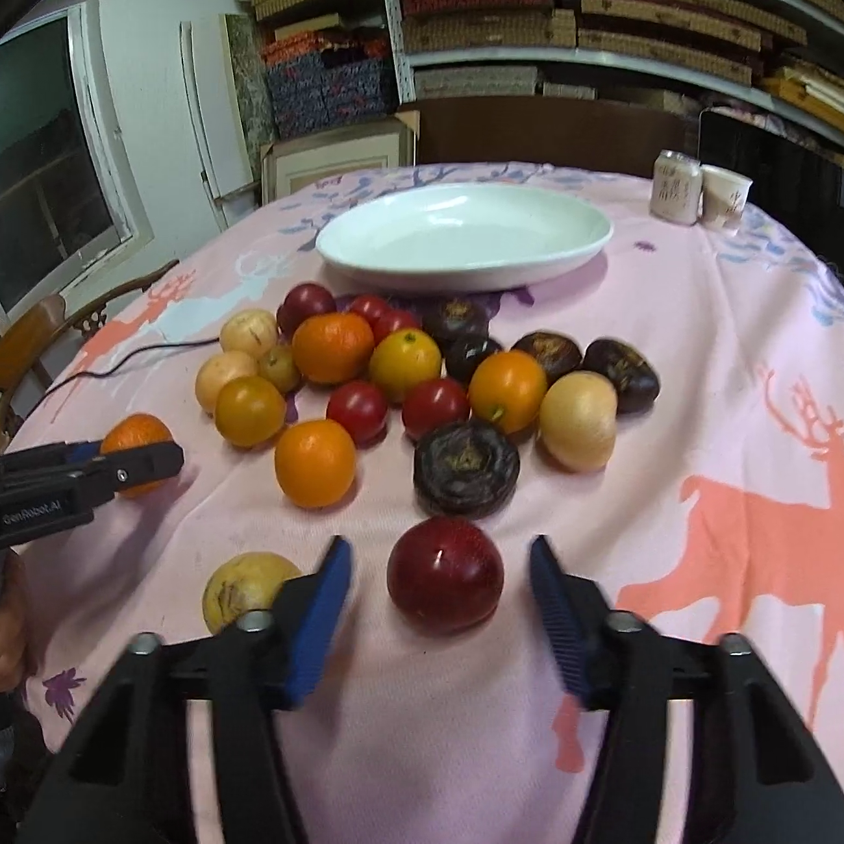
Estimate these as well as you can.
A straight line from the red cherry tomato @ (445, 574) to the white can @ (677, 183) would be five hundred seven millimetres long.
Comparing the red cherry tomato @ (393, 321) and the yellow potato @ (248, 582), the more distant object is the red cherry tomato.
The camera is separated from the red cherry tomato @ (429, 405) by one hundred seventy-five millimetres.
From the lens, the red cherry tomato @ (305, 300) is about two hundred thirty-three millimetres away.
